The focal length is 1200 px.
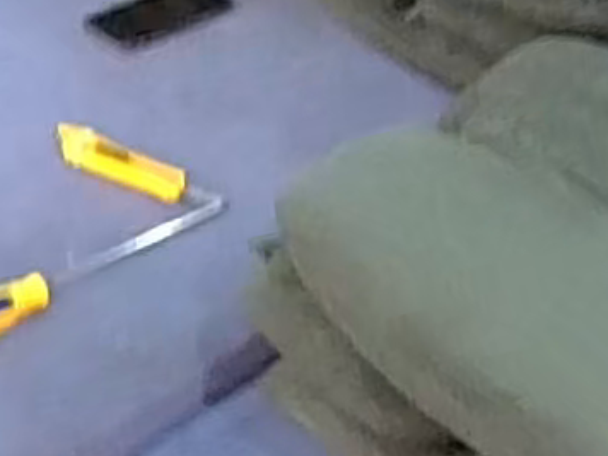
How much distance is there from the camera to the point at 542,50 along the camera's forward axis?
3.623ft

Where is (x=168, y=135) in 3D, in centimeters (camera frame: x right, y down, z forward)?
(-13.6, -9.3, 122.5)

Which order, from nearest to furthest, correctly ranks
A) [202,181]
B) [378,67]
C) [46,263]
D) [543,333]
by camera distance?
[543,333] → [46,263] → [202,181] → [378,67]

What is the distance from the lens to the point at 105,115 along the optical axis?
4.088ft

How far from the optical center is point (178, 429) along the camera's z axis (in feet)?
3.038

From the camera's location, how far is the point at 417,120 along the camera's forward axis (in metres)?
1.197

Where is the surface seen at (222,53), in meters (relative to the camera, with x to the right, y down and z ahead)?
(-0.089, -0.191, 1.325)

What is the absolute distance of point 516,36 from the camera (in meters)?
1.136

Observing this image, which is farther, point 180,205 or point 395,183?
point 180,205

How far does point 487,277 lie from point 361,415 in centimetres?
13.3

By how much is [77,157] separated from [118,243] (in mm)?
117

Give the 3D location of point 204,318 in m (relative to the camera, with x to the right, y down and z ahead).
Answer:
(-0.080, 0.073, 0.987)

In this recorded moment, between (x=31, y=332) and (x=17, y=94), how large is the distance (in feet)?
1.178

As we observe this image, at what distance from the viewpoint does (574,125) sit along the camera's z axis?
978mm

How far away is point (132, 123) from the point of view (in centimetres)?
123.7

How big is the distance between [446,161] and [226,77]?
0.440 m

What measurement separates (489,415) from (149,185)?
1.485 feet

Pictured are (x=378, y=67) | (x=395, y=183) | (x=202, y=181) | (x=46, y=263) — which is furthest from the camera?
(x=378, y=67)

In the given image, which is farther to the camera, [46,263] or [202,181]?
[202,181]

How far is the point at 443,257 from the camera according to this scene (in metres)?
0.835

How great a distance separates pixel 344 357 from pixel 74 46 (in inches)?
24.51

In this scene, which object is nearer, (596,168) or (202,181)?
(596,168)

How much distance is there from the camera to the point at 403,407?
81.1cm
